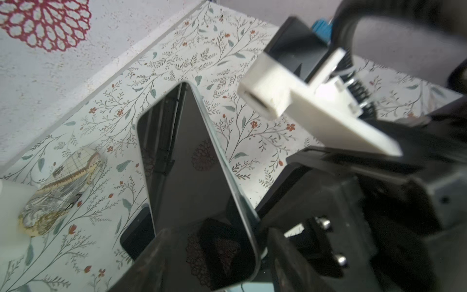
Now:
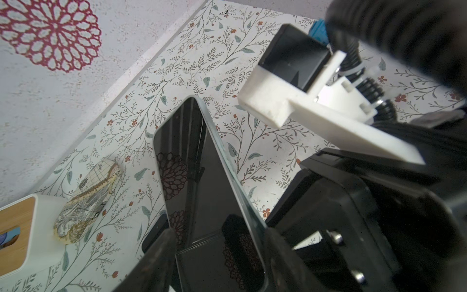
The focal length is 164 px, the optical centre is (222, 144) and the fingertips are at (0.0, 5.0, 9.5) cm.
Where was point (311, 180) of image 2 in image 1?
[301, 172]
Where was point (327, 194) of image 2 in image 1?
[319, 183]
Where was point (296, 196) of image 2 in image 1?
[286, 187]
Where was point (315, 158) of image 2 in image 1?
[302, 154]
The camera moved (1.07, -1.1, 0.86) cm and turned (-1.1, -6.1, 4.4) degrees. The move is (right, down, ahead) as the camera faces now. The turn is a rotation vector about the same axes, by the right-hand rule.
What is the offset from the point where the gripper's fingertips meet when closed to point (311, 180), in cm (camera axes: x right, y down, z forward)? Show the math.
In image 1: (301, 172)
Lens distortion: small
With the camera's turn undone = (301, 172) rotated by (1.1, 6.1, -4.4) degrees = (325, 163)
Parallax in y = 163 − 180 = -17 px
Pixels from centre = 163 − 144 = 19 px
Depth = (focal length × move down − pixels from centre × move ahead) / parallax = (164 × (-1.1) − 19 × 0.86) / (-17) = (-180.4 − 16.34) / (-17) = -196.74 / (-17) = 11.6 cm
Right of the camera ≈ 6.4 cm
Down from the camera ≈ 2.3 cm
Offset = (right, down, depth) − fingertips = (6.4, 2.3, 11.6) − (0.0, 5.0, 9.5) = (6.4, -2.7, 2.1) cm
Would closing now pinch that exact spot? no
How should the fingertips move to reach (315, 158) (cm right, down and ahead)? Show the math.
In image 1: (302, 154)
Lens distortion: small
With the camera's turn undone = (302, 154) rotated by (1.1, 6.1, -4.4) degrees = (325, 144)
Parallax in y = 144 − 158 = -14 px
Pixels from centre = 144 − 144 = 0 px
Depth = (focal length × move down − pixels from centre × move ahead) / parallax = (164 × (-1.1) − 0 × 0.86) / (-14) = (-180.4 − 0) / (-14) = -180.4 / (-14) = 12.9 cm
Right of the camera = (x − centre x) × depth / focal length = (315 − 222) × 12.9 / 164 = 7.3 cm
Down from the camera = (y − centre y) × depth / focal length = (158 − 144) × 12.9 / 164 = 1.1 cm
Offset = (right, down, depth) − fingertips = (7.3, 1.1, 12.9) − (0.0, 5.0, 9.5) = (7.3, -3.9, 3.4) cm
Would closing now pinch that exact spot? no
